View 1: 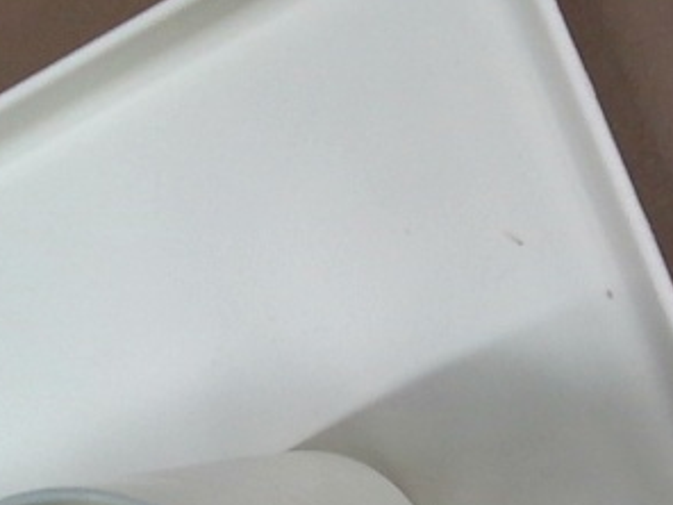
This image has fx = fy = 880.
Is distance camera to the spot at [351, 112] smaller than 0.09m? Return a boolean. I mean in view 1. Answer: false
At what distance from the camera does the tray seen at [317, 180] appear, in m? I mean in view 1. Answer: 0.20
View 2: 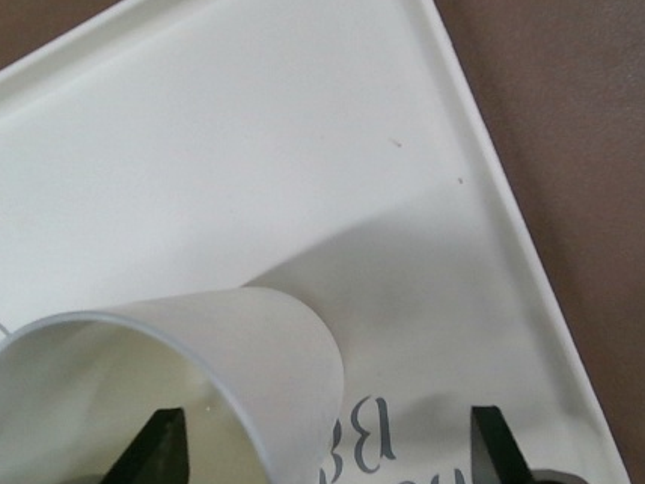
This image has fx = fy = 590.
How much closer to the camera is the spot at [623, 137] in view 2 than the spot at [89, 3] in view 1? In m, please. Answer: 0.06
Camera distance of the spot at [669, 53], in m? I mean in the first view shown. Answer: 0.18
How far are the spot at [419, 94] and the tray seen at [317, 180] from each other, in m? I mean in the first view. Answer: 0.03
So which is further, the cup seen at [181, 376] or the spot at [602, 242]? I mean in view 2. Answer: cup seen at [181, 376]
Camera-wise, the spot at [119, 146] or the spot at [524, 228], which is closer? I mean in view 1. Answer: spot at [524, 228]
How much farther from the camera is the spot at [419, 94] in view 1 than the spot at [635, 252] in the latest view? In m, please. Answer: 0.03
